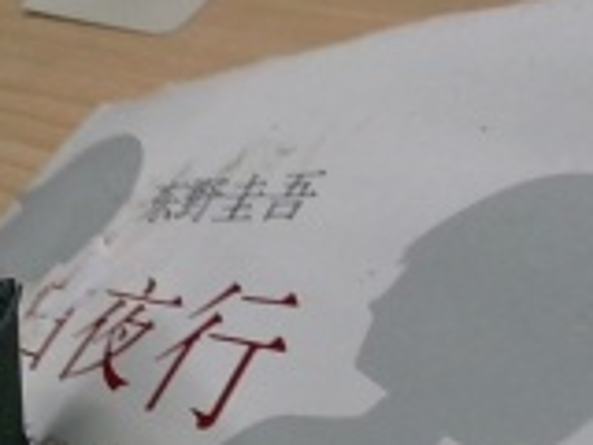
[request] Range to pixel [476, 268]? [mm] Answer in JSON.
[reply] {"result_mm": 97}
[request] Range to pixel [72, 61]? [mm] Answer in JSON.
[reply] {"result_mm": 279}
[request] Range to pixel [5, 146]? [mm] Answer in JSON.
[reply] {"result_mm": 258}
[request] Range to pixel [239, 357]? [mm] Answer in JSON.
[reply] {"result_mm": 103}
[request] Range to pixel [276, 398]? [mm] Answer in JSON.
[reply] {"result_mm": 93}
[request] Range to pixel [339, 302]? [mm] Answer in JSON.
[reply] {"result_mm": 103}
